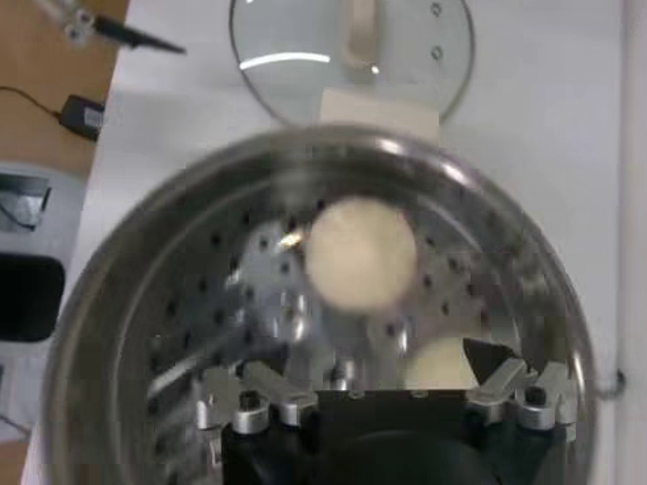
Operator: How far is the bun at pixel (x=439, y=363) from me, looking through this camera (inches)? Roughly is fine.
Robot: 11 inches.
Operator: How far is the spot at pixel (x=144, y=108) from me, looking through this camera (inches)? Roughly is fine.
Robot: 19 inches.
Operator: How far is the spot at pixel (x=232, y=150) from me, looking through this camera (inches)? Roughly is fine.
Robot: 10 inches.
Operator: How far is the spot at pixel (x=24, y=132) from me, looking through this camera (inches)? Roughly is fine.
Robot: 48 inches.
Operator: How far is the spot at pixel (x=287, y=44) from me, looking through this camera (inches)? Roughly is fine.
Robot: 19 inches.
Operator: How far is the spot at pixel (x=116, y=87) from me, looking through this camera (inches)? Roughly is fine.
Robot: 19 inches.
